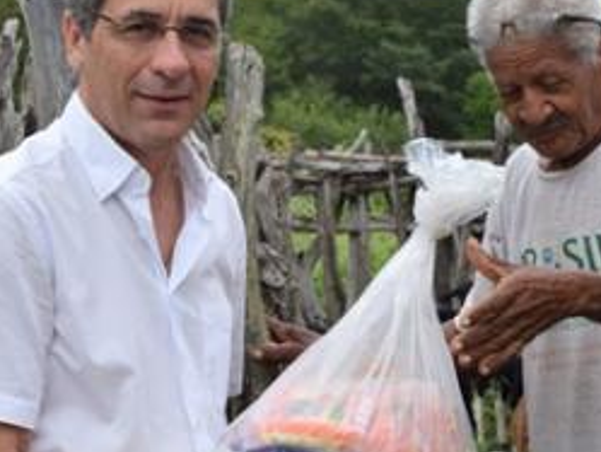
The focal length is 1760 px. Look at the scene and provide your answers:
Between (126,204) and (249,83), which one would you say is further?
(249,83)

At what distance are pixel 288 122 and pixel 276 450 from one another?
84.6ft

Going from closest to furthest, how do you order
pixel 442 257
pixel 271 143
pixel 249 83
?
pixel 249 83, pixel 442 257, pixel 271 143

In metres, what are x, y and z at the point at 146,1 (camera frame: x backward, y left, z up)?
(-2.18, 0.19, 0.28)

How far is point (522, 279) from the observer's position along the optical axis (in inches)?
91.9

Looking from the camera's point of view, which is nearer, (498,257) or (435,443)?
(435,443)

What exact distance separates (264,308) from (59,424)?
1.37 meters

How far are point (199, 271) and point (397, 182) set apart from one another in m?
7.66

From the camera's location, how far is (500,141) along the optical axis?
924 centimetres

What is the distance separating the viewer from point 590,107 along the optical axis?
272 cm

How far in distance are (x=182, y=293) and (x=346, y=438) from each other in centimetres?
31

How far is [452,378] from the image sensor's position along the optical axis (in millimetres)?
2381

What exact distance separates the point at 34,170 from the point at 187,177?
0.29 m

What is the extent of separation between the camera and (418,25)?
3360cm

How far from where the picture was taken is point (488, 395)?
366 inches

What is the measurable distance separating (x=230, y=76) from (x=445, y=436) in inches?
51.5

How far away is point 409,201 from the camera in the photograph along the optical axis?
10.1m

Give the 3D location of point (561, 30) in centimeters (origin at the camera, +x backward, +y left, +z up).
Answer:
(-265, -39, 29)

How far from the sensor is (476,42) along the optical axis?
2.75 m

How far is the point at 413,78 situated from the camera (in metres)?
31.8

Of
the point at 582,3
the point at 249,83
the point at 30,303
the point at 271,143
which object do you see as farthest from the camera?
the point at 271,143

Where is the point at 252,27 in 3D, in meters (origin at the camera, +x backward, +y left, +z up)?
(-34.29, 0.94, 3.84)
